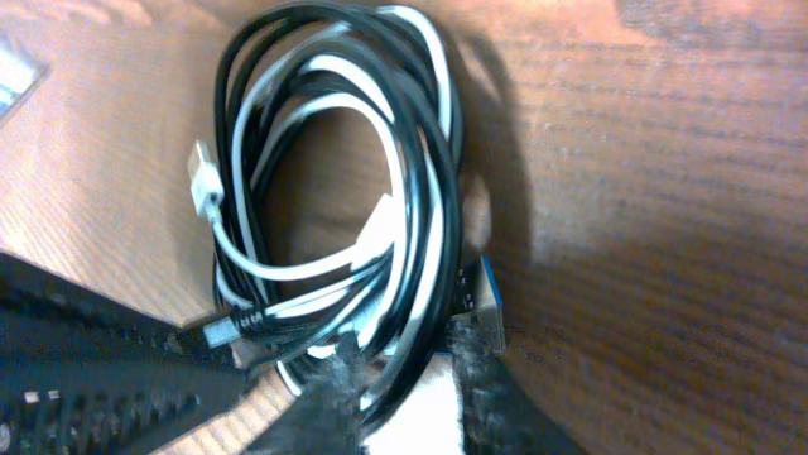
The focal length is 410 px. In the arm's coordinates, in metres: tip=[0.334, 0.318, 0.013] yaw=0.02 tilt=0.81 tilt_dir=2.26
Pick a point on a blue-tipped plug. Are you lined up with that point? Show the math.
Blue-tipped plug: pixel (489, 303)
Going straight down, the gripper lands at: (400, 375)
Gap right in the image ≈ 0.017 m
Gap up in the image ≈ 0.017 m
Image right, in the arm's axes = (cos(yaw), sin(yaw)) = (cos(0.02), sin(0.02)) = (1.000, 0.020)
Image up, in the arm's axes = (-sin(yaw), cos(yaw)) = (-0.020, 1.000)
Move = gap right * image right + gap up * image up = 0.017 * (1.000, 0.020) + 0.017 * (-0.020, 1.000) = (0.017, 0.017) m
Goal = tip + move = (0.334, 0.318) + (0.017, 0.017) = (0.351, 0.335) m
Distance to move = sqrt(0.017^2 + 0.017^2) = 0.024 m
Lined up (within 0.02 m)? 0.024 >= 0.02, so no
